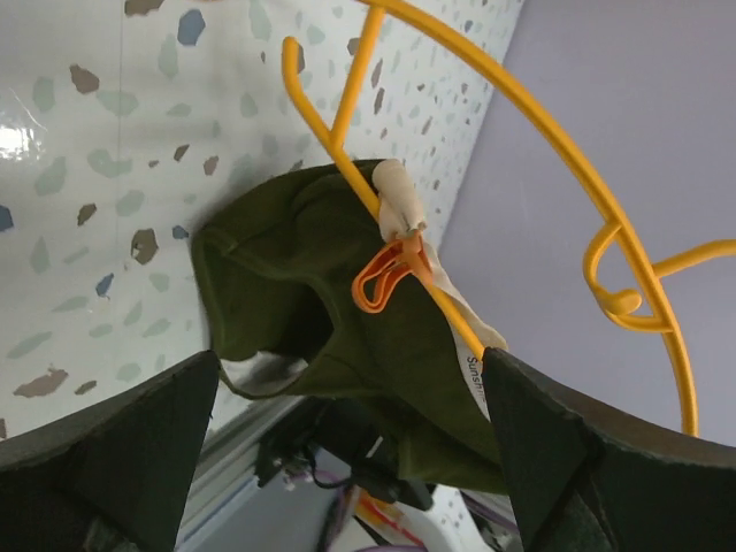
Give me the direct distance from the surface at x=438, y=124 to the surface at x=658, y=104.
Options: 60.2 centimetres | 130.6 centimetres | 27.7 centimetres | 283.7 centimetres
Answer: 27.7 centimetres
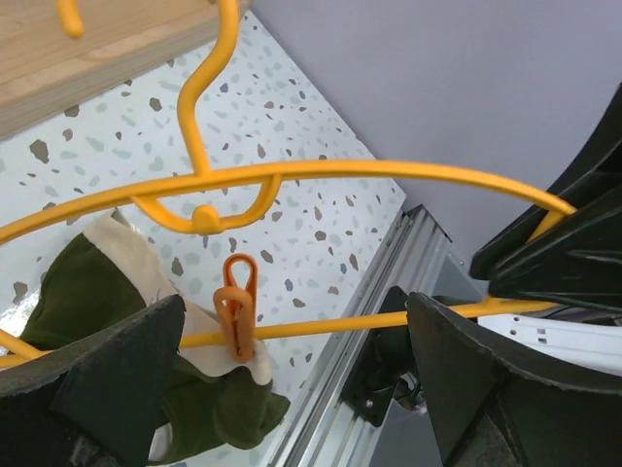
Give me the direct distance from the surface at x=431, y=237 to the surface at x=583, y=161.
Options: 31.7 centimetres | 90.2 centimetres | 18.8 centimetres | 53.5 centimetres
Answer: 53.5 centimetres
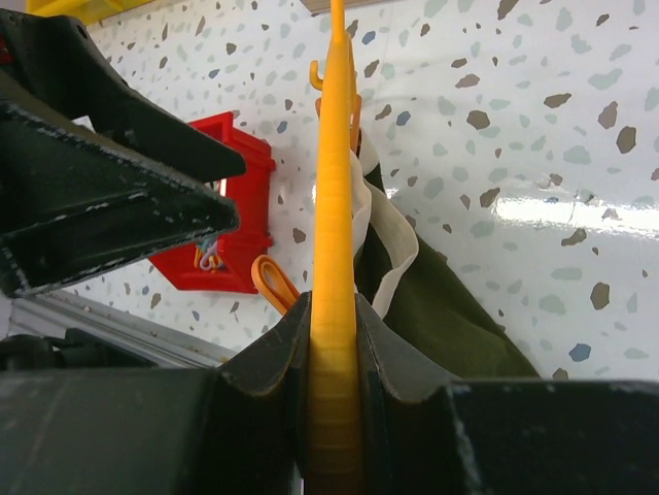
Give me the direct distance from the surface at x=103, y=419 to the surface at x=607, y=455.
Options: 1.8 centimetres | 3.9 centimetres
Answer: 3.9 centimetres
